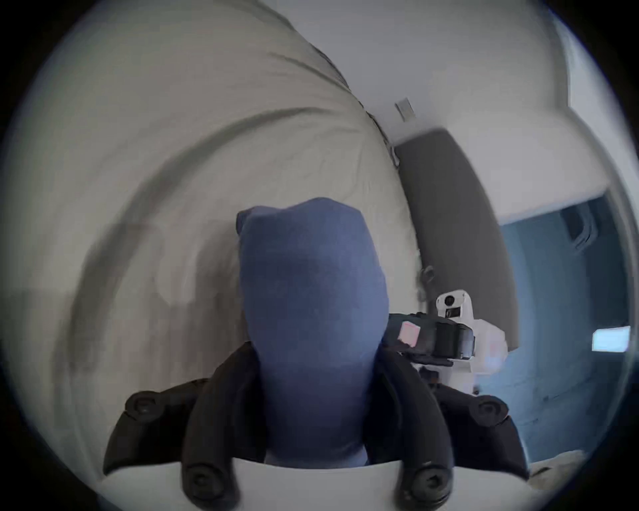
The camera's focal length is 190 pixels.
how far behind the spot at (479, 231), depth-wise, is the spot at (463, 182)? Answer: 115 mm
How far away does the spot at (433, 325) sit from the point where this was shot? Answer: 146 mm
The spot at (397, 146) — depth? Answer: 1226 mm
